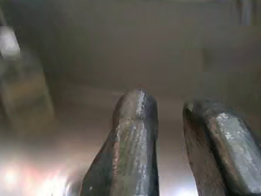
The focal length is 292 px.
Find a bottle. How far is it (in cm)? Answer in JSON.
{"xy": [19, 81], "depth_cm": 46.5}
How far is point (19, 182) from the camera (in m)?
0.442
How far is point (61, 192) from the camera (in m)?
0.427
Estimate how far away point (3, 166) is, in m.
0.467
